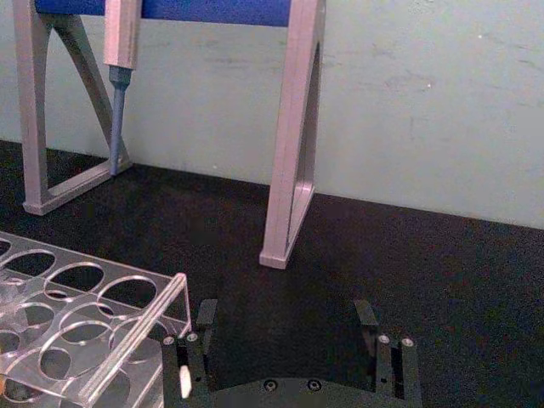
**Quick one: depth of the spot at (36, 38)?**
roughly 13.0 in

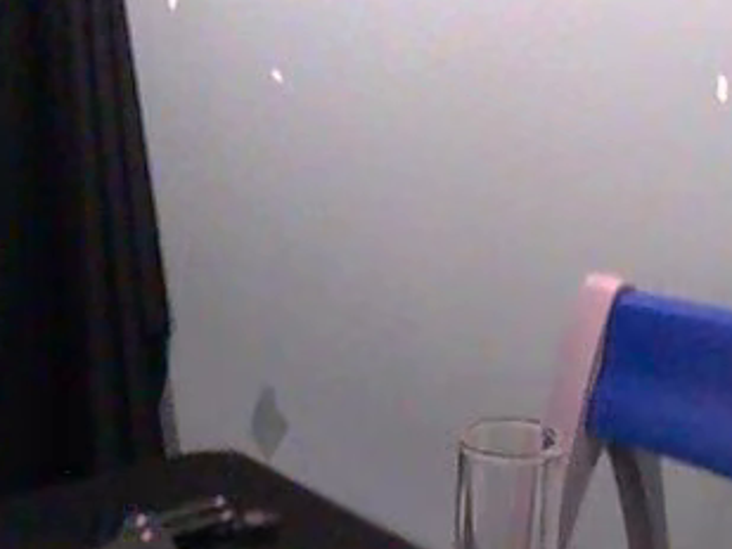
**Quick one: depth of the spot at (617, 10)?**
roughly 20.9 in

